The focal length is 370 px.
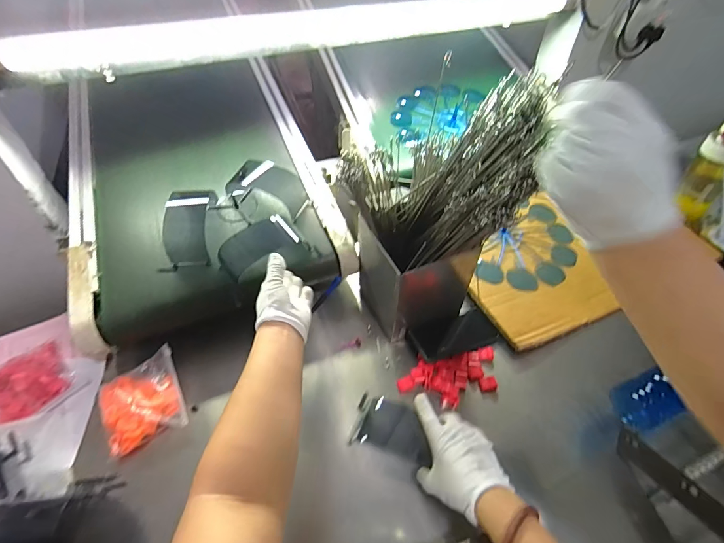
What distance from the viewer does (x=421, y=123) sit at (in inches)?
39.51

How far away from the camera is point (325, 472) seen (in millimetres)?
727

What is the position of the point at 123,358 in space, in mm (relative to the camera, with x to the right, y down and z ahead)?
(-455, 167, 719)

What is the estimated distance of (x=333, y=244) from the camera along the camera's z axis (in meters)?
0.713

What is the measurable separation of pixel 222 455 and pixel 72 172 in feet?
2.443

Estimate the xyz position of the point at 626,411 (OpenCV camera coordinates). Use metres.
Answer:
(0.390, 0.206, 0.550)

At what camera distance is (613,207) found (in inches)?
10.91

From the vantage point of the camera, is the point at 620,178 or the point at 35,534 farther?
the point at 35,534

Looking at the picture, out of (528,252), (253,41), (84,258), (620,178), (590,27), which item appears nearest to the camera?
(620,178)

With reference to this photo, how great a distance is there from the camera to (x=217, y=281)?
0.669 m

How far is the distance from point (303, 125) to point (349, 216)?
176.6 centimetres

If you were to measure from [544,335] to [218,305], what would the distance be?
0.593m

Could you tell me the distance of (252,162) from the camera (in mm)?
783

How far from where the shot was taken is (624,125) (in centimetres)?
25.3

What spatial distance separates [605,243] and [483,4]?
0.825m

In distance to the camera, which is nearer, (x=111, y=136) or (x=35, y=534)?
(x=35, y=534)

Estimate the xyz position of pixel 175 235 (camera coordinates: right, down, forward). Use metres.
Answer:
(-0.341, -0.066, 0.688)

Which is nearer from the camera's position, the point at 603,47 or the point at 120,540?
the point at 120,540

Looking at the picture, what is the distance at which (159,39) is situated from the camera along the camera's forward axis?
2.255ft

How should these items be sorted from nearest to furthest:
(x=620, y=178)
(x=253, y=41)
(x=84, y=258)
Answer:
(x=620, y=178)
(x=84, y=258)
(x=253, y=41)

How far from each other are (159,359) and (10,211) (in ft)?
4.044

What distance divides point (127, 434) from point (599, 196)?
689 millimetres

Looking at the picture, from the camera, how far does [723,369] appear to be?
0.824ft
